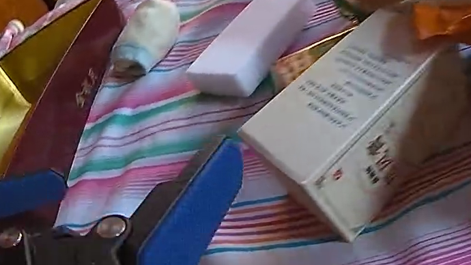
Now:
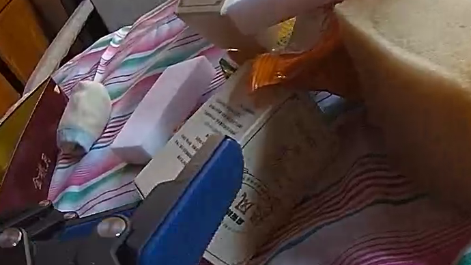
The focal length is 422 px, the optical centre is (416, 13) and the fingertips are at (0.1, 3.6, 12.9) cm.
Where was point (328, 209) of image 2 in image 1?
out of view
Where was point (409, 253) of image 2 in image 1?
out of view
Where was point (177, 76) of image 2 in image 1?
[275, 7]
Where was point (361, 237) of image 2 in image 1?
out of view
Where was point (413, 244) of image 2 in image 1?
out of view
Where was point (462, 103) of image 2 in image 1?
out of view
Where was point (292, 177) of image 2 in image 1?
[426, 134]
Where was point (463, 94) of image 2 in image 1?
out of view
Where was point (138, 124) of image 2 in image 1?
[225, 51]
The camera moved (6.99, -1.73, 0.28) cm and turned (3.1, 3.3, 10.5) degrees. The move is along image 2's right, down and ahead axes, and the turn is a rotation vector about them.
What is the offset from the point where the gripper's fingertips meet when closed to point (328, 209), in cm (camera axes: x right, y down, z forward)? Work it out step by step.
In image 1: out of view, so can't triangulate
Depth ≈ 17.3 cm
Right of the camera ≈ -4.0 cm
Down from the camera ≈ 8.8 cm
From the fingertips = (right, down, depth) − fingertips = (-4.0, 8.8, 17.3) − (0.1, 3.6, 12.9) = (-4.1, 5.2, 4.4) cm
Between the fingers? no
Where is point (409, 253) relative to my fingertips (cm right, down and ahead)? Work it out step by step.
In image 1: out of view, so can't triangulate
Depth ≈ 14.2 cm
Right of the camera ≈ -0.3 cm
Down from the camera ≈ 9.1 cm
From the fingertips = (right, down, depth) − fingertips = (-0.3, 9.1, 14.2) − (0.1, 3.6, 12.9) = (-0.4, 5.5, 1.3) cm
Between the fingers? no
